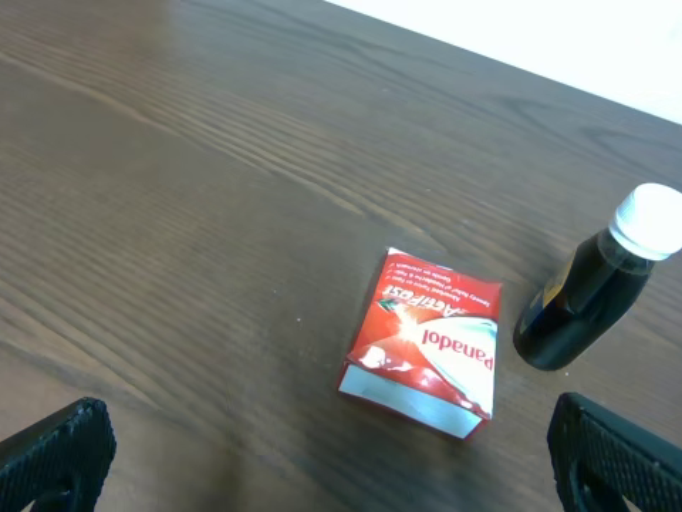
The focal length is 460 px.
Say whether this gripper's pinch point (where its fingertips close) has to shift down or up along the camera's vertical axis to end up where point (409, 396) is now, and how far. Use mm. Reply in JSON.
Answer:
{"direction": "down", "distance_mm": 33}

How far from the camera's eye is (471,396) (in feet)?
0.71

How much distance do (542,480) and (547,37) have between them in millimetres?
482

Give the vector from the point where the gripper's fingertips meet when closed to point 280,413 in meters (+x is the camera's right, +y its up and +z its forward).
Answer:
(-0.025, -0.044, 0.131)

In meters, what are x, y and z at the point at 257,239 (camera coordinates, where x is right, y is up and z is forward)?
(-0.054, 0.011, 0.299)

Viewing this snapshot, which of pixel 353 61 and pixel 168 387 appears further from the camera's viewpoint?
pixel 353 61

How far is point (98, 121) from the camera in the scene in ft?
1.15

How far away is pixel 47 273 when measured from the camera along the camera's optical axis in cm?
25.2

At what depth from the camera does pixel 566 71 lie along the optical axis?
1.778 ft

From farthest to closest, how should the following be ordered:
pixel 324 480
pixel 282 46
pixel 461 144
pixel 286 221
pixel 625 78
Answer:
pixel 625 78 → pixel 282 46 → pixel 461 144 → pixel 286 221 → pixel 324 480

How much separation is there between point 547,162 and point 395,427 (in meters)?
0.30

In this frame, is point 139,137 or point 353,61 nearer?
point 139,137

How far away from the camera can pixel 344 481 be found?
0.691ft

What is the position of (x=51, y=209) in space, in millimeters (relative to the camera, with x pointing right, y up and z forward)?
(-184, 29, 283)

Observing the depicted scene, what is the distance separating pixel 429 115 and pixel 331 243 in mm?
204

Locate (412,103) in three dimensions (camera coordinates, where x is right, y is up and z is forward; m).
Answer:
(0.069, 0.149, 0.453)

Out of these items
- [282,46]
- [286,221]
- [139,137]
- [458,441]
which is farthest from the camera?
[282,46]

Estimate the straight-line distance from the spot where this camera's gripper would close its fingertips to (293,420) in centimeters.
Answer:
13.9

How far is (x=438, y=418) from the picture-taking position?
226 millimetres

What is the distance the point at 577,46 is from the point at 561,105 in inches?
3.00

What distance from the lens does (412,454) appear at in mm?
225

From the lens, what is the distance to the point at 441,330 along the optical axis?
9.22 inches

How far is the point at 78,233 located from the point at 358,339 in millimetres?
185

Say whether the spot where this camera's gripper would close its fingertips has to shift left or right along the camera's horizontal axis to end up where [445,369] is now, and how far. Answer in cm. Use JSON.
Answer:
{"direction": "right", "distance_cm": 5.5}

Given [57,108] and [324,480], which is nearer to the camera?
[324,480]

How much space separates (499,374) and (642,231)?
0.351 ft

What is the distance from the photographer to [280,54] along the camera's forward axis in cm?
47.3
